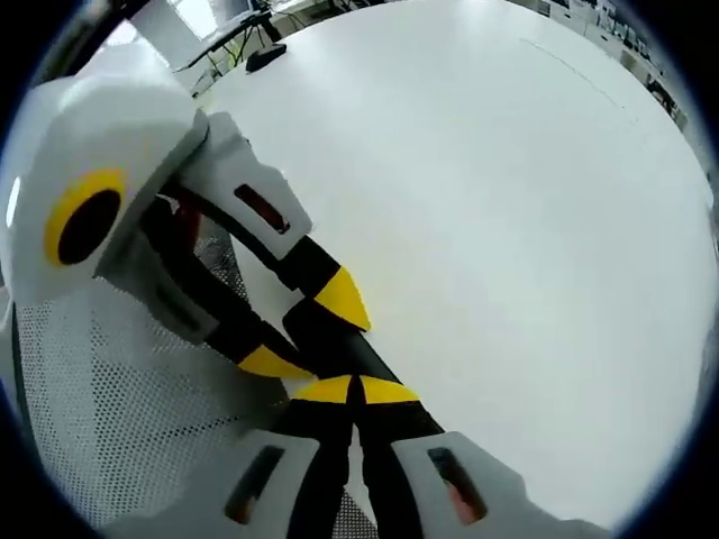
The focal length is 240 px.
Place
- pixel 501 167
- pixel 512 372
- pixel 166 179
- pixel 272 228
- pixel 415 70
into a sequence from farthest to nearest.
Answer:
pixel 415 70 → pixel 501 167 → pixel 512 372 → pixel 272 228 → pixel 166 179

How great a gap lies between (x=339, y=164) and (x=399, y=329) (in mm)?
139

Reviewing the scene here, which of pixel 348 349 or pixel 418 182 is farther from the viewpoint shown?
pixel 418 182

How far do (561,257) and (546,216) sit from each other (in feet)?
0.11

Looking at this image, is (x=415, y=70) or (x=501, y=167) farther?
(x=415, y=70)

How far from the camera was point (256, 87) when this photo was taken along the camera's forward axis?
28.8 cm

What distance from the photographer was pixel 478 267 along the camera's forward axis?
0.14m

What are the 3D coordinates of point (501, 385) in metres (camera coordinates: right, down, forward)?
(0.088, 0.071, 0.114)

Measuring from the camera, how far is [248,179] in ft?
0.24

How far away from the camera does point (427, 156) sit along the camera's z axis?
0.17 m

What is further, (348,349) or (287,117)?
(287,117)

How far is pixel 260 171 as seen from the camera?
75 mm

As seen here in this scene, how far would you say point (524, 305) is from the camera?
12.3 cm

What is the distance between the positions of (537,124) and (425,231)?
177mm

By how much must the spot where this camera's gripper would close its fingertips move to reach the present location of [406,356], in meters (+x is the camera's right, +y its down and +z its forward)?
(0.018, -0.003, 0.008)

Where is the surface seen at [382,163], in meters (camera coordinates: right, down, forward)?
(0.019, -0.085, 0.175)

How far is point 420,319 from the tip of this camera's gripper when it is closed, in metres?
0.04

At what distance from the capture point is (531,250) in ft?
0.42

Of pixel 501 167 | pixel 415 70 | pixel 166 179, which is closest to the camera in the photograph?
pixel 166 179

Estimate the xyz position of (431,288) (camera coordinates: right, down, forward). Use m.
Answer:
(0.046, 0.011, 0.142)

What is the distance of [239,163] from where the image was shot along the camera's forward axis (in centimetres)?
7.0

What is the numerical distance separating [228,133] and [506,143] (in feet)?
0.67

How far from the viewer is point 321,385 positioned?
3.61 inches

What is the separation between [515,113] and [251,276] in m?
0.29

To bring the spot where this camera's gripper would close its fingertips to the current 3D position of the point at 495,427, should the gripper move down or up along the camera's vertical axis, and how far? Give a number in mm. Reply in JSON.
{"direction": "down", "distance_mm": 44}

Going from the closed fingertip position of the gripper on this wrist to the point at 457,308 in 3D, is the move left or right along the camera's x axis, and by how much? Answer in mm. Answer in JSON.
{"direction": "right", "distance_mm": 50}

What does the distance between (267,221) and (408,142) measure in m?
0.15
